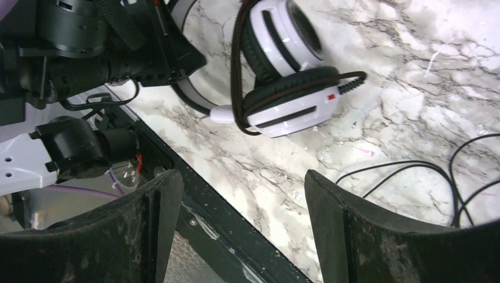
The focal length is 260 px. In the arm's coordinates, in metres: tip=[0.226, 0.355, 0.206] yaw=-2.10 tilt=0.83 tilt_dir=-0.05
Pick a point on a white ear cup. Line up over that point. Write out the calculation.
White ear cup: at (282, 26)
Where the gripper would land: (317, 135)
Gap right in the image ≈ -0.016 m
Gap up in the image ≈ 0.109 m
Image right, in the arm's axes = (cos(yaw), sin(yaw)) = (cos(-2.10), sin(-2.10)) = (-0.505, -0.863)
Image up, in the arm's axes = (-sin(yaw), cos(yaw)) = (0.863, -0.505)
Move = gap right × image right + gap up × image up = -0.016 × (-0.505, -0.863) + 0.109 × (0.863, -0.505) = (0.102, -0.041) m
Target = tip + move = (0.226, 0.355) + (0.102, -0.041) = (0.328, 0.314) m
Distance to move = √(0.102² + (-0.041)²) = 0.110 m
Lined up before the move (within 0.02 m)? 0.110 ≥ 0.02, so no
